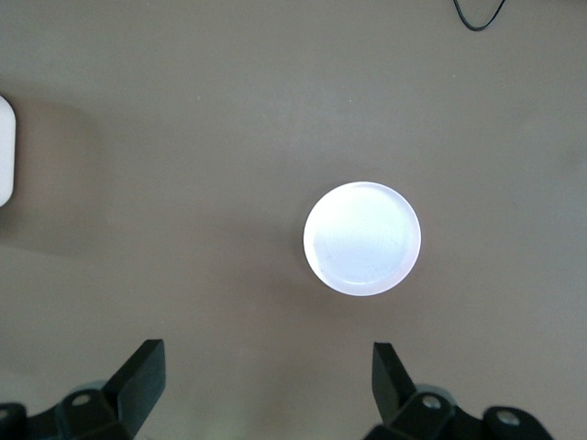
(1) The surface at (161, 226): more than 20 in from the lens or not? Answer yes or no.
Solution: yes
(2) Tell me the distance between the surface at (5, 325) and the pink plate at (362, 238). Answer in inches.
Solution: Around 26.3 in.
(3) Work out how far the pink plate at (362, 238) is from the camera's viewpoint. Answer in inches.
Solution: It's roughly 22.6 in from the lens.
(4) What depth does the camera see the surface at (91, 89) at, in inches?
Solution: That's 22.6 in.
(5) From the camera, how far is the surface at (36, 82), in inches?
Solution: 22.8 in.
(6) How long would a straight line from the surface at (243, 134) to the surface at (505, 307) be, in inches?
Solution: Close to 20.3 in.
